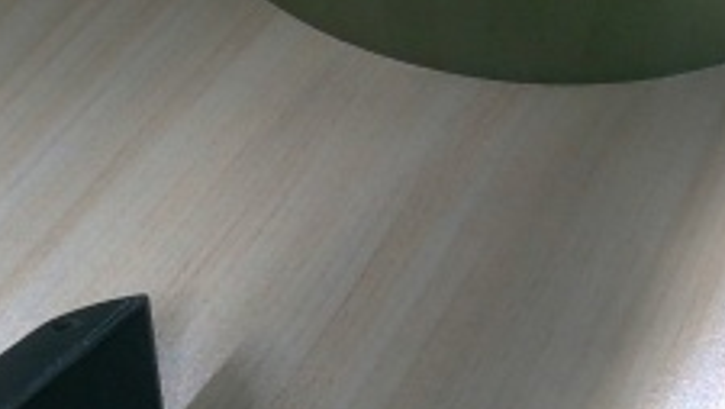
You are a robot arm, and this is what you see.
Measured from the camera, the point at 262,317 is 11 cm away.
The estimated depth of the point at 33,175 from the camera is 13 cm.
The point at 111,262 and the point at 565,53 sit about 8 cm from each other.
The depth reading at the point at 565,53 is 12 cm.
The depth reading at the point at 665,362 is 10 cm.
